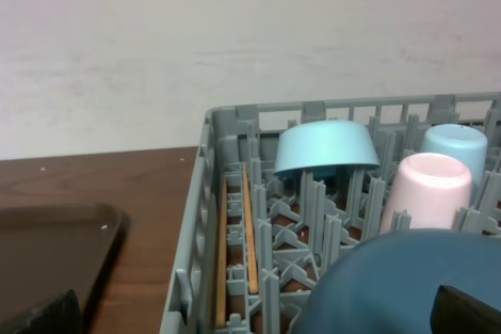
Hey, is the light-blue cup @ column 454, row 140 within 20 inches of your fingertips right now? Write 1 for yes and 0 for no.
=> 1
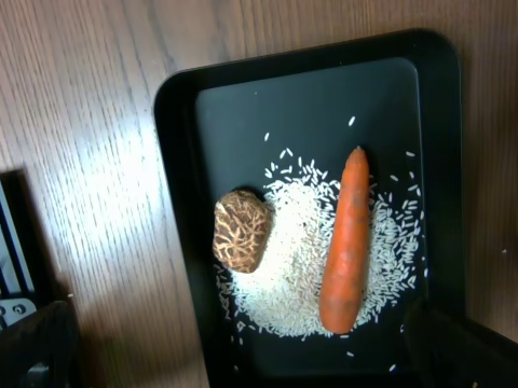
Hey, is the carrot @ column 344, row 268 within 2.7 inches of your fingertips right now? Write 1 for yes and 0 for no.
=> 0
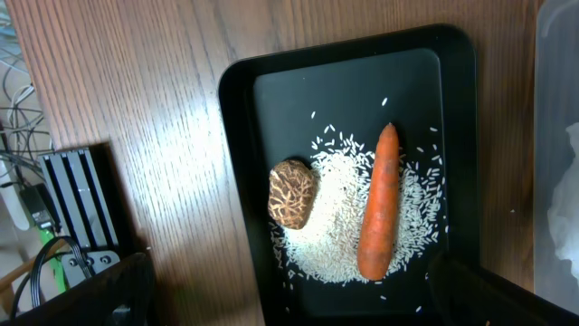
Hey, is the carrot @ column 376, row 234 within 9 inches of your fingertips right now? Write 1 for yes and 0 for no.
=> 1
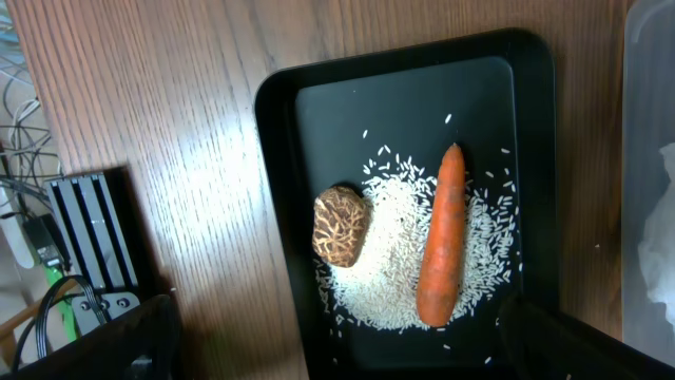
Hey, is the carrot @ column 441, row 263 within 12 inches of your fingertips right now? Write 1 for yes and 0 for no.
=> 1
